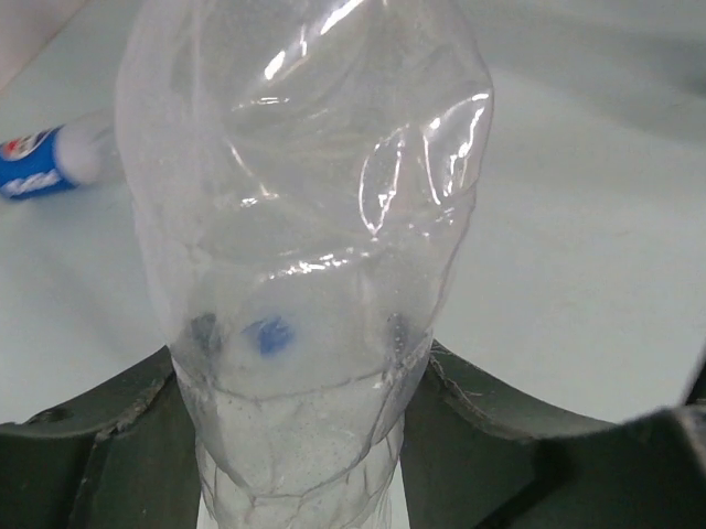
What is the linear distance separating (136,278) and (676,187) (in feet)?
1.378

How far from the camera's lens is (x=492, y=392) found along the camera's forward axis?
0.086 m

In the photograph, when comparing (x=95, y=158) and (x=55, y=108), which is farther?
(x=55, y=108)

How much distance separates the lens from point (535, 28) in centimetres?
42.7

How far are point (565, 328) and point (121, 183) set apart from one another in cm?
39.5

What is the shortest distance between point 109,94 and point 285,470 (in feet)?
1.739

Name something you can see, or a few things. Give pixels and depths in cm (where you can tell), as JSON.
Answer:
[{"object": "Pepsi bottle", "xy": [32, 165], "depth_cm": 39.5}, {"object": "plain clear bottle", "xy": [303, 198]}]

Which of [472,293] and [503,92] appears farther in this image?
[503,92]

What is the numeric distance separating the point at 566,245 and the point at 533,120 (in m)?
0.111

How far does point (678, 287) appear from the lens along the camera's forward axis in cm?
32.5

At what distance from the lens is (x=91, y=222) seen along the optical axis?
0.422 meters

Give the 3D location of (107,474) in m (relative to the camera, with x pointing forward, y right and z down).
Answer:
(0.060, -0.033, 0.028)

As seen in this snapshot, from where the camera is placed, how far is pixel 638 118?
377mm

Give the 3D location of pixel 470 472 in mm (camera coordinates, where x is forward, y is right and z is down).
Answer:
(74, 18, 32)

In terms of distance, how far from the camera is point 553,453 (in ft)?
0.160

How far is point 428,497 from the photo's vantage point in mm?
101

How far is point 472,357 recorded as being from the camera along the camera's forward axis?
1.070ft

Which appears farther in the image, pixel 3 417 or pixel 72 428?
pixel 3 417
